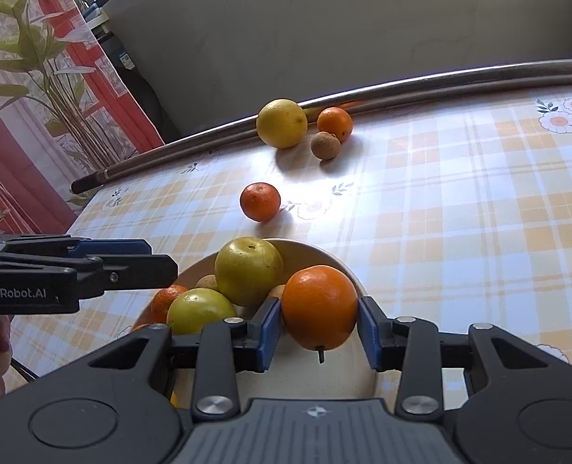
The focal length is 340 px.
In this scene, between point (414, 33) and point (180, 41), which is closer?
point (414, 33)

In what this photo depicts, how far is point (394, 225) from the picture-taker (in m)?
0.243

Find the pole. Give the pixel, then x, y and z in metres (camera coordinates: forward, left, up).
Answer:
(460, 83), at (0.311, -0.181, 0.156)

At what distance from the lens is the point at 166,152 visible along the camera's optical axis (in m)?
0.525

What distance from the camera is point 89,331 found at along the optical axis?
321mm

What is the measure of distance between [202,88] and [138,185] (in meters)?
1.207

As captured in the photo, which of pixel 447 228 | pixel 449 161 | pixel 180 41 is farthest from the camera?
pixel 180 41

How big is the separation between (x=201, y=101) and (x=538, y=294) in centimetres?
170.5

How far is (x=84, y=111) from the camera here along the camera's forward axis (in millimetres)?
859

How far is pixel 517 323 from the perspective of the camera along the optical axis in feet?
0.501

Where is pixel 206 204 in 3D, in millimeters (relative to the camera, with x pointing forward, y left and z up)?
(384, 90, 30)

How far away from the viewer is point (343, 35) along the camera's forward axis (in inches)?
46.89

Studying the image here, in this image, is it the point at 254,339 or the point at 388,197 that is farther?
the point at 388,197

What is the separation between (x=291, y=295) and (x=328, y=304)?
15mm

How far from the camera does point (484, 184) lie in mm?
226

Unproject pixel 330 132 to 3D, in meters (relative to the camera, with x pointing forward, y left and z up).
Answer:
(0.338, -0.044, 0.100)

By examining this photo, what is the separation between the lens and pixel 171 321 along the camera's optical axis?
208 millimetres

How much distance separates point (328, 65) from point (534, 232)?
4.328ft
